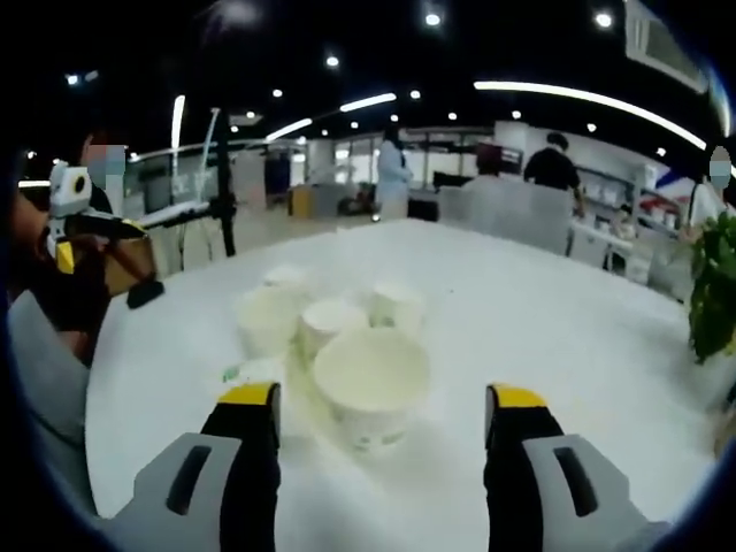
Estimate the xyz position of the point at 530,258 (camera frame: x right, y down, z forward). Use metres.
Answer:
(0.476, -0.067, 0.669)

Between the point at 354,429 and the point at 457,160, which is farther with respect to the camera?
the point at 457,160

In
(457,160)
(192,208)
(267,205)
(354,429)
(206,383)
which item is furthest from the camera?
(267,205)

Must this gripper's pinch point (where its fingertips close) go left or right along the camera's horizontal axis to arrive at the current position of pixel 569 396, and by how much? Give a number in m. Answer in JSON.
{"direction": "right", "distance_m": 0.200}

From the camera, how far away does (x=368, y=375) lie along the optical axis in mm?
132

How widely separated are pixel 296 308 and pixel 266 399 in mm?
121

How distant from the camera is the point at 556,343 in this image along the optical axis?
10.94 inches

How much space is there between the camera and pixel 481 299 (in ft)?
1.323

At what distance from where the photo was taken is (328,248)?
2.090ft

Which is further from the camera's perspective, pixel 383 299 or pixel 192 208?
pixel 192 208

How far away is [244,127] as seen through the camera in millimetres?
4407

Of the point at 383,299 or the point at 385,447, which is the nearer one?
the point at 385,447

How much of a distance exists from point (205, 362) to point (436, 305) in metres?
0.341

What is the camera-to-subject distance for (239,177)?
487.0cm

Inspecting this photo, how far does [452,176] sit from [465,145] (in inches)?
38.22

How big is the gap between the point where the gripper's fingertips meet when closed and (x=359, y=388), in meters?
0.024

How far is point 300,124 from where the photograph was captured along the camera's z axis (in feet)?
15.523

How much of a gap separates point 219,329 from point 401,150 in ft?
8.264

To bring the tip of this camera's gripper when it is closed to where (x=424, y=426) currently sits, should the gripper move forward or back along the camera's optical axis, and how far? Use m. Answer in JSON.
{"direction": "forward", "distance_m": 0.052}

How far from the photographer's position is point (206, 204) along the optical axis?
1.537 ft

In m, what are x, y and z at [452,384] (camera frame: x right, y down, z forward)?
(0.073, 0.108, 0.226)

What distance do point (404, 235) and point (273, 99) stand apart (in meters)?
4.701

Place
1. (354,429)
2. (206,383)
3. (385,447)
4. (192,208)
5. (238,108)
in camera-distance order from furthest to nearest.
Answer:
1. (238,108)
2. (192,208)
3. (206,383)
4. (385,447)
5. (354,429)

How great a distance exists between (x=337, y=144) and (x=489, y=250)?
18.385 feet

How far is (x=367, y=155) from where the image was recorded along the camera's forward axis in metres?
5.306

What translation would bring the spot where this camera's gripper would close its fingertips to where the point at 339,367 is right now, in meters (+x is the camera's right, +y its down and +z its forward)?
(-0.035, -0.004, 0.008)

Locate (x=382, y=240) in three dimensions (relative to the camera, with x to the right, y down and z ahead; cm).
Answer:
(0.5, -11.7, 73.8)
